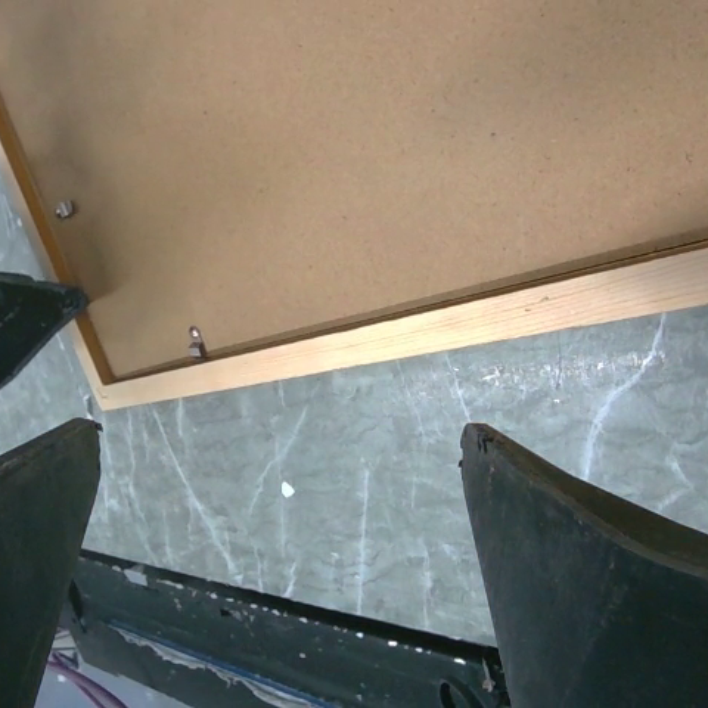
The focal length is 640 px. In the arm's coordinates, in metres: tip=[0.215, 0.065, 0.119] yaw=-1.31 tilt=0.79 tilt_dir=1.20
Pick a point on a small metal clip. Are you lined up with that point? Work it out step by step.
Small metal clip: at (196, 350)
Where the gripper would land, going straight down: (481, 304)
Gap right in the image ≈ -0.141 m
Gap up in the image ≈ -0.055 m
Image right, in the arm's axes = (cos(yaw), sin(yaw)) = (cos(-1.31), sin(-1.31)) = (0.258, -0.966)
Image up, in the arm's axes = (-sin(yaw), cos(yaw)) = (0.966, 0.258)
Move = gap right · image right + gap up · image up = -0.141 · (0.258, -0.966) + (-0.055) · (0.966, 0.258) = (-0.090, 0.122) m
Goal = tip + move = (0.215, 0.065) + (-0.090, 0.122) = (0.125, 0.187) m
Distance to move = √((-0.090)² + 0.122²) = 0.152 m
Lined up (within 0.02 m)? 0.152 ≥ 0.02, so no
